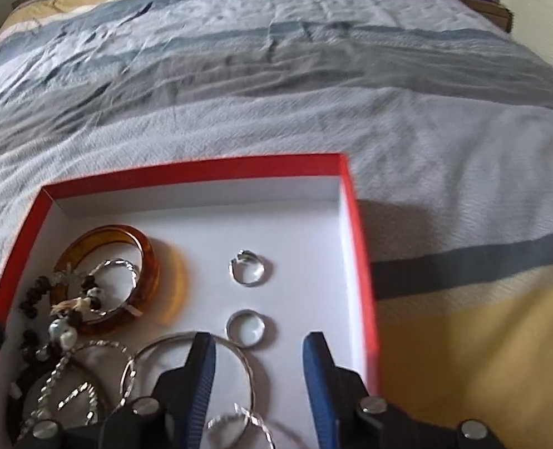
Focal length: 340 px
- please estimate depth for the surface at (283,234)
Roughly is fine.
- roughly 8 in
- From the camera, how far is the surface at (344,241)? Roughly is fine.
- roughly 8 in
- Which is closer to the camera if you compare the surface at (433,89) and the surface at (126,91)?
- the surface at (433,89)
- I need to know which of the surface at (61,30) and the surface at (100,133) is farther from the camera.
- the surface at (61,30)
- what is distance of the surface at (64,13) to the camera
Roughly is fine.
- roughly 38 in
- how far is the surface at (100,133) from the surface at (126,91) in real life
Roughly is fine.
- roughly 4 in
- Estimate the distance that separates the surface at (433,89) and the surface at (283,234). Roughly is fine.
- roughly 9 in
